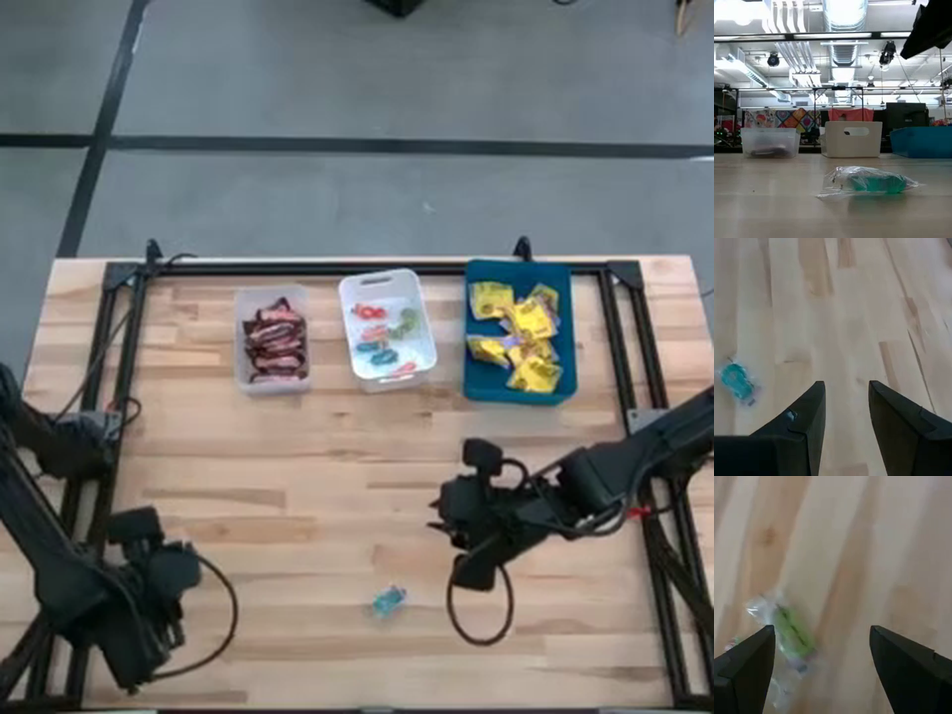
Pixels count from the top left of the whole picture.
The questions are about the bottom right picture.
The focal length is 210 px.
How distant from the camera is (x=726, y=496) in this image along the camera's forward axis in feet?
0.588

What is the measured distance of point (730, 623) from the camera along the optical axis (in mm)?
190

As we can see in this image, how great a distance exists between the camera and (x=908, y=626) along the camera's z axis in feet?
0.599

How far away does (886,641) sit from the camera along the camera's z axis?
0.091 metres

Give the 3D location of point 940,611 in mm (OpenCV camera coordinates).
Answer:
(84, 13, 180)

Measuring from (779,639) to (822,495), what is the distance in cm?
12.9

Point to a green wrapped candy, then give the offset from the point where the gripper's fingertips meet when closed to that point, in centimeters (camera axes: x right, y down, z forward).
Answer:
(788,631), offset (-3.5, 1.3, 7.8)

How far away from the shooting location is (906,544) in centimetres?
17.7

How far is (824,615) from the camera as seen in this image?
0.185 m

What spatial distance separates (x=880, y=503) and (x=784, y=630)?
0.132 metres

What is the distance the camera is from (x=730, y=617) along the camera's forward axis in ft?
0.621

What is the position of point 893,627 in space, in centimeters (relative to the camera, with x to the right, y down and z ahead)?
(4.9, 2.7, 18.3)

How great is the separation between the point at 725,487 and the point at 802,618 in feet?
0.444

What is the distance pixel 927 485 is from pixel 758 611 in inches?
6.67

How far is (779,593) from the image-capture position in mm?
185
